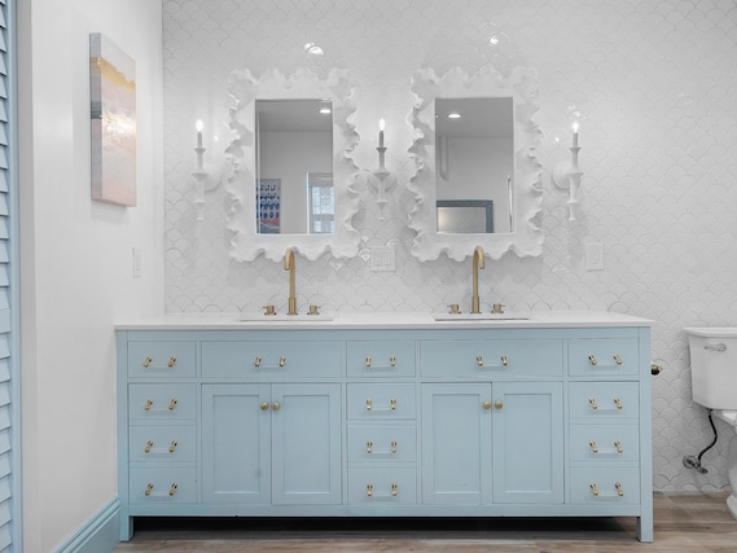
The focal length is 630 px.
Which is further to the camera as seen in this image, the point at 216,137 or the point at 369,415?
the point at 216,137

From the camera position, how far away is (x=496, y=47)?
2938 millimetres

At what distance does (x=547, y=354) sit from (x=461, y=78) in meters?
1.32

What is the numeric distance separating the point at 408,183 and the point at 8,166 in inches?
64.2

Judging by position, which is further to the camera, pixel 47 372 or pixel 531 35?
pixel 531 35

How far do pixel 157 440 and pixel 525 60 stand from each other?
7.58 ft

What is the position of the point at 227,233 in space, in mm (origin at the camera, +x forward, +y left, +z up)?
(2956, 661, 200)

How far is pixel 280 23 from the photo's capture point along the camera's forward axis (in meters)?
2.95

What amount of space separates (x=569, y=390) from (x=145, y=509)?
1.70 metres

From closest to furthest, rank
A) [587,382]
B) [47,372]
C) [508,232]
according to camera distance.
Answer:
[47,372] < [587,382] < [508,232]

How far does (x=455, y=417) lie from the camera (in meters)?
2.42

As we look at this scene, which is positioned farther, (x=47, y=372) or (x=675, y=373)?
(x=675, y=373)

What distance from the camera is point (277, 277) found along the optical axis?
2965mm

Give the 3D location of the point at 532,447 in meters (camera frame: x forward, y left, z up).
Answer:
(2.41, -0.63, -0.66)

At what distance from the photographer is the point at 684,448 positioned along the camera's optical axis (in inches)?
114

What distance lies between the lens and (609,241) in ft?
9.56

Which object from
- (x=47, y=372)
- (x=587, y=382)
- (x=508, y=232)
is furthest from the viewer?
(x=508, y=232)

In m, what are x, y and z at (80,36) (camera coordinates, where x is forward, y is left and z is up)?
(2.17, 0.99, 0.82)

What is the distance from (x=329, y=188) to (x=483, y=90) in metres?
0.84

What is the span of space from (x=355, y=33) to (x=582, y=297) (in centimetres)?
162

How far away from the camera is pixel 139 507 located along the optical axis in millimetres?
2452

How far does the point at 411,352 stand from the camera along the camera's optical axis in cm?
242

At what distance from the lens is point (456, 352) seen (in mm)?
2421
